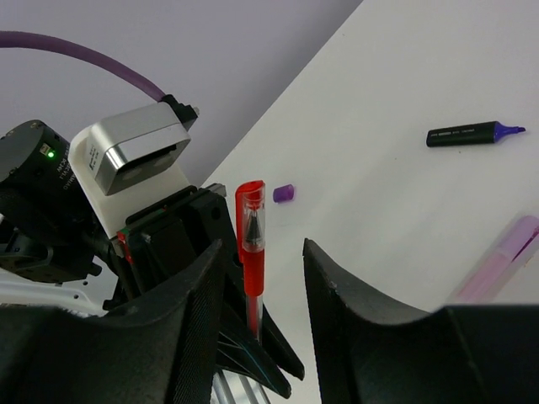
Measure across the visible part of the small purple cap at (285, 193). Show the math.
Physical span ~ 3.6 cm
Endpoints: (273, 197), (294, 191)
Apparent span = sqrt((294 - 273)**2 + (197 - 191)**2) = 22 px
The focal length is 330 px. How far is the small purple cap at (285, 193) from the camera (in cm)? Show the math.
Distance from the camera = focal length * physical span / apparent span = 330 * 3.6 / 22 = 54.0 cm
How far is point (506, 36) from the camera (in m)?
0.42
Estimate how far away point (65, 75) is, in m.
0.55
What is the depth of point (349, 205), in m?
0.45
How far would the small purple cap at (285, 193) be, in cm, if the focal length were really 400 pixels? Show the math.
Distance from the camera = focal length * physical span / apparent span = 400 * 3.6 / 22 = 65.5 cm
